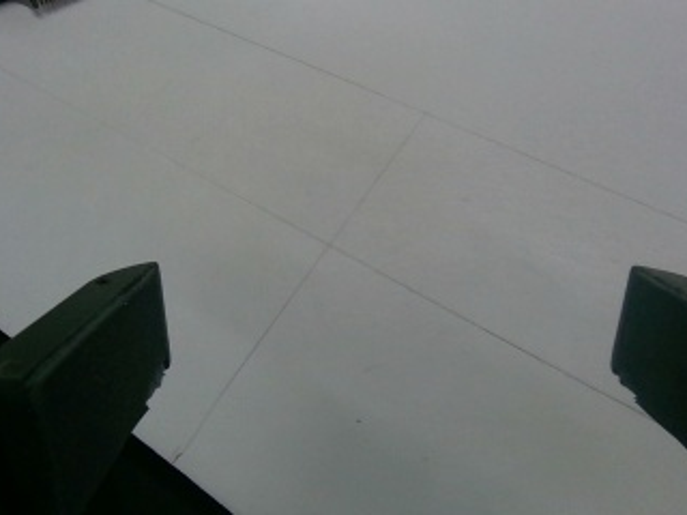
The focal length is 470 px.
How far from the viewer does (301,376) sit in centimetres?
18.7

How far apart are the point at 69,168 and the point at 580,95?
0.272 metres

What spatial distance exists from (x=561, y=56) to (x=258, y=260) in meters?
0.203

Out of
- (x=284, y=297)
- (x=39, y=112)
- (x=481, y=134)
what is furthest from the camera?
(x=39, y=112)

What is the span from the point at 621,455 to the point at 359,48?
0.781ft

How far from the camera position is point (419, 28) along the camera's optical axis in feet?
0.905

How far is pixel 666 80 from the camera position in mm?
249

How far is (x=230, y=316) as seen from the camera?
200 mm

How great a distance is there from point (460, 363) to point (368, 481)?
2.24 inches

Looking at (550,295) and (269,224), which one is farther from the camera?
(269,224)

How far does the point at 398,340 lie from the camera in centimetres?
19.2

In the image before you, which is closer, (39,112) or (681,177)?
(681,177)

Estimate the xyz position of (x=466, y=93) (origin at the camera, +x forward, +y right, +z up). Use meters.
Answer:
(0.251, 0.067, 0.089)

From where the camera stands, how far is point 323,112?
250 millimetres

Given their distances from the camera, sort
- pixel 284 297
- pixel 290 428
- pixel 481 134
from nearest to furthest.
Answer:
pixel 290 428, pixel 284 297, pixel 481 134

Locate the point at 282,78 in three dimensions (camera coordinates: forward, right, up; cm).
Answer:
(26.3, -3.4, 10.1)

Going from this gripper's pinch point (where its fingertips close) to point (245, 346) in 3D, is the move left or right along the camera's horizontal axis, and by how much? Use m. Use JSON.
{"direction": "left", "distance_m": 0.050}

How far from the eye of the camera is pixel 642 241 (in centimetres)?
20.7

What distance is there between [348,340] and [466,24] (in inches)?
8.02

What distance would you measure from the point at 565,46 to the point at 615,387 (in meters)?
0.192

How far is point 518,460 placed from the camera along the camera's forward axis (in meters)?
0.169

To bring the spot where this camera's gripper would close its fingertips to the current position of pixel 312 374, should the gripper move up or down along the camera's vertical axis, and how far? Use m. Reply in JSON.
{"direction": "down", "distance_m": 0.041}

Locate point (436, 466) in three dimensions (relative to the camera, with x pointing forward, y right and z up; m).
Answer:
(0.169, 0.034, -0.076)

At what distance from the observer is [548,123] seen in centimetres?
23.9

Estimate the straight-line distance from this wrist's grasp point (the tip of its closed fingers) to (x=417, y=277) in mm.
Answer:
95

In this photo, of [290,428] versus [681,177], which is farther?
[681,177]

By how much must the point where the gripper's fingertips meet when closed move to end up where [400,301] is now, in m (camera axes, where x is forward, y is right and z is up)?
(0.087, 0.015, -0.012)
